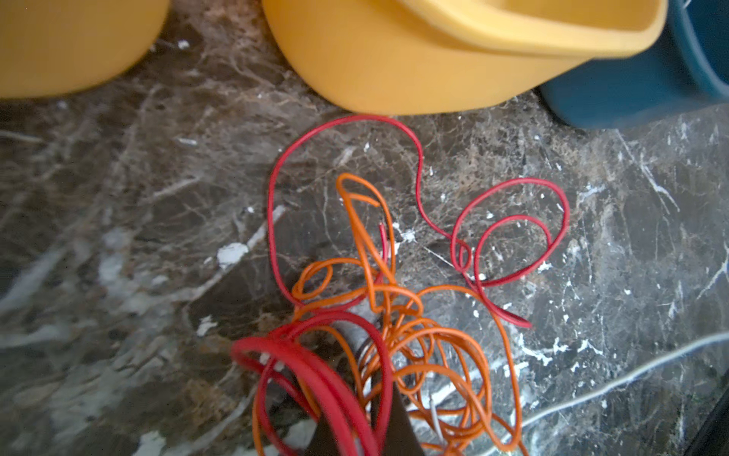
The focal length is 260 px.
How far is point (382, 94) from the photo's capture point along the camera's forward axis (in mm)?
90

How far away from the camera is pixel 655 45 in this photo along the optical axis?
0.382ft

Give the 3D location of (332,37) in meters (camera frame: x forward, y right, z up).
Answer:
(0.070, -0.008, 0.049)

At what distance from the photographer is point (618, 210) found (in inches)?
8.09

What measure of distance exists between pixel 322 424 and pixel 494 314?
0.103 metres

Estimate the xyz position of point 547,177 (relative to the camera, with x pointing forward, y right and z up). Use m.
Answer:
(0.169, 0.123, 0.031)

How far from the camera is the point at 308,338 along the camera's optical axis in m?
0.097

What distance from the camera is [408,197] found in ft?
0.400

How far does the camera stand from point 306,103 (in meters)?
0.105

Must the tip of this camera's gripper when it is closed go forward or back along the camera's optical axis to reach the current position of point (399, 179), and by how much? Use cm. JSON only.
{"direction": "forward", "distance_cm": 2.7}

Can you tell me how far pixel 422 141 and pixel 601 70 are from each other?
0.105 m

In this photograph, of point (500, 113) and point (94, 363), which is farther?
point (500, 113)

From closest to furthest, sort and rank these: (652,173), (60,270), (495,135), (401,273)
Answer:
1. (60,270)
2. (401,273)
3. (495,135)
4. (652,173)

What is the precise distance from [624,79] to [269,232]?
19.0 cm

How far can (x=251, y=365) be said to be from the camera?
0.083m

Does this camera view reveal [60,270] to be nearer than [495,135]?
Yes

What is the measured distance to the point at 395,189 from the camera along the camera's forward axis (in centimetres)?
11.9

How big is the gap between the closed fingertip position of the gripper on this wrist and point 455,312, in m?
0.059

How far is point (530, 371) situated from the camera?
0.481 ft

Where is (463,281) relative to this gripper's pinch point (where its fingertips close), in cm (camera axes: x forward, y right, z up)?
(3.8, 5.4, 2.5)

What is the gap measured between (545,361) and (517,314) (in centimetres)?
3.6

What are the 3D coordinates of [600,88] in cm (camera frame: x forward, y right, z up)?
(14.2, 13.3, 7.3)

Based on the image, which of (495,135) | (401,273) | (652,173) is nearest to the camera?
(401,273)

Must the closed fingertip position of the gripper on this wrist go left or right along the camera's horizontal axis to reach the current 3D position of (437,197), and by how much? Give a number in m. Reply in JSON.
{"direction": "right", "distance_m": 0.039}

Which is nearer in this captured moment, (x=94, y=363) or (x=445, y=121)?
(x=94, y=363)

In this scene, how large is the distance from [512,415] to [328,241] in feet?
0.442

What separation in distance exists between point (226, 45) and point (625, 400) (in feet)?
1.037
